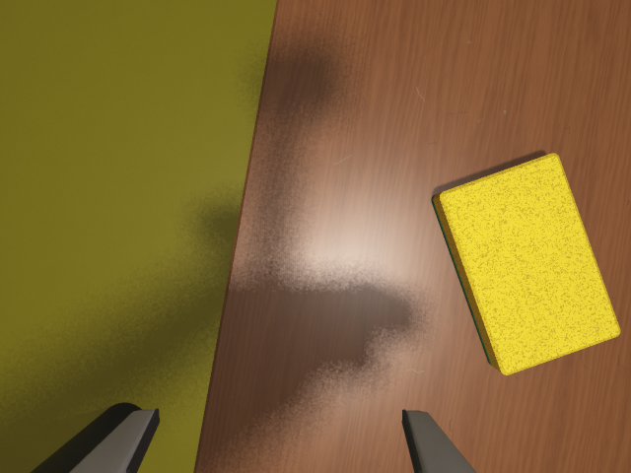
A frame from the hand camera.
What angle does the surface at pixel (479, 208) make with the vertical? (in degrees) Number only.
90
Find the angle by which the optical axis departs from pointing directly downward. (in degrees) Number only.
0
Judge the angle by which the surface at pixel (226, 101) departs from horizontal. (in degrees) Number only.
0
